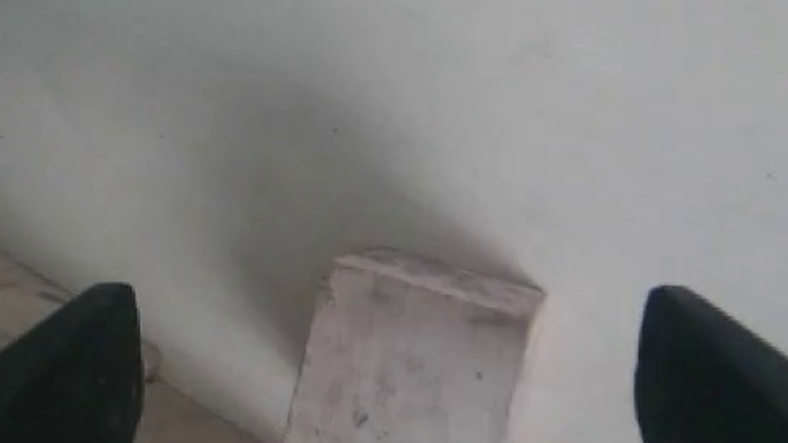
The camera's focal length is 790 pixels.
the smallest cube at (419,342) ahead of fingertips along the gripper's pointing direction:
0.010 metres
